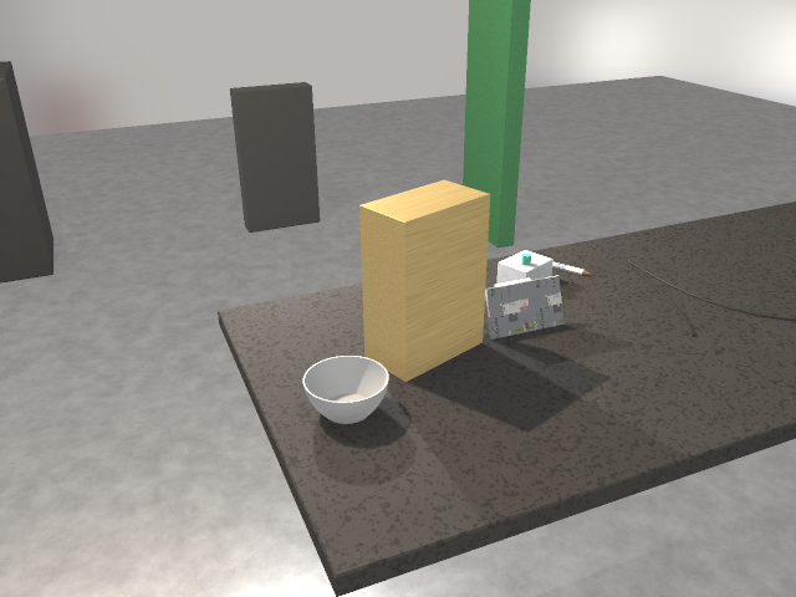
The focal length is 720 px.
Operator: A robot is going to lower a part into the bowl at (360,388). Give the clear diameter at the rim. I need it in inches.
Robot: 4 inches.
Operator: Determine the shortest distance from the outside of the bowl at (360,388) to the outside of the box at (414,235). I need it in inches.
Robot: 2 inches.
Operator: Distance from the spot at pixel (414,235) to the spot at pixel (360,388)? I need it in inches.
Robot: 9 inches.
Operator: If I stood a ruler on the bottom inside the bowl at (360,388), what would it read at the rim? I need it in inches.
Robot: 2 inches.
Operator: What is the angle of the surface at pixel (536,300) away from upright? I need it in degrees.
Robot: 21°.
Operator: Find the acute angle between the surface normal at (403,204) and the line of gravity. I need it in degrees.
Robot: 0°.
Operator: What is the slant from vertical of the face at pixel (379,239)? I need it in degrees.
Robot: 0°.
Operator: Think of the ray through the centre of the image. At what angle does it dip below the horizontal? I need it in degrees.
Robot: 27°.
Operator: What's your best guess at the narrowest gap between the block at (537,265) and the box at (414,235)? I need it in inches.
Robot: 7 inches.
